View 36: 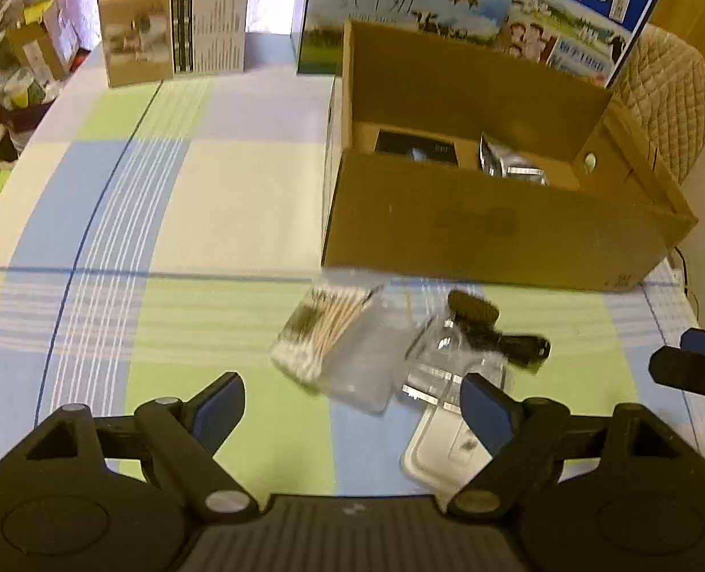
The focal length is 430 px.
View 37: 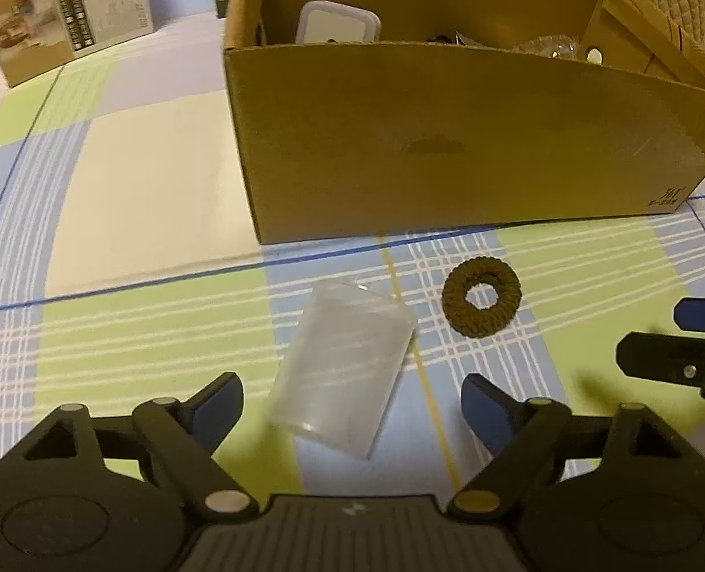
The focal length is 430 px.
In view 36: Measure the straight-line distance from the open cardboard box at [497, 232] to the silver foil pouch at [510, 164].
roughly 14.9 cm

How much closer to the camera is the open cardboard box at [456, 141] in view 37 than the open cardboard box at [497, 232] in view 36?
12.3 cm

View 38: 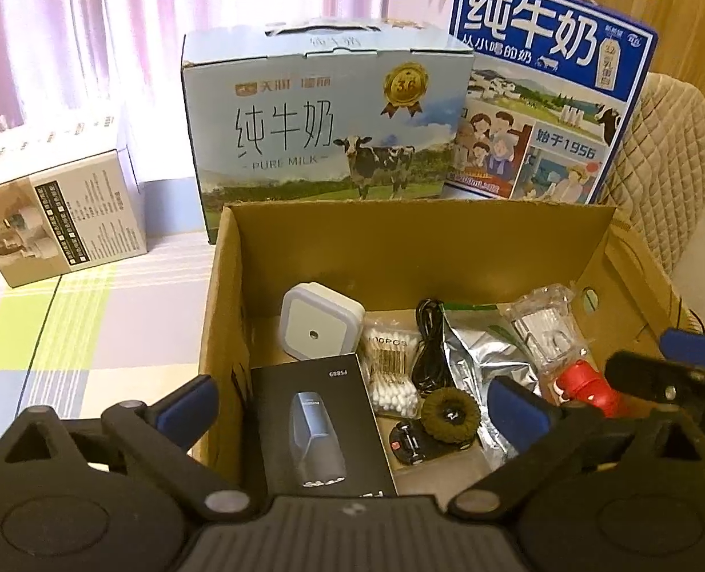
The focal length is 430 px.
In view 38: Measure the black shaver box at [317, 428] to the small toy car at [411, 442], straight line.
roughly 7.2 cm

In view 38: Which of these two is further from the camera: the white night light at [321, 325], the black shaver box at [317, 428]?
the white night light

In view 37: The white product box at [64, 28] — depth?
roughly 29.8 cm

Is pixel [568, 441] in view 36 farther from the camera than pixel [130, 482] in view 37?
yes

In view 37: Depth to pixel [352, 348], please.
roughly 21.6 cm

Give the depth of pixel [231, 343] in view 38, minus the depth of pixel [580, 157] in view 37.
4.9 cm

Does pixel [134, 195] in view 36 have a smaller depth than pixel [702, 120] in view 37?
no

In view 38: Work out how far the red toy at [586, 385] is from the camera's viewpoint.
roughly 31.5 cm

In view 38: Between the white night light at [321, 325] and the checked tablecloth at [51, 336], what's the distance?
roughly 27.1 cm

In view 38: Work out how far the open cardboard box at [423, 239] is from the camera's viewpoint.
roughly 32.8 cm

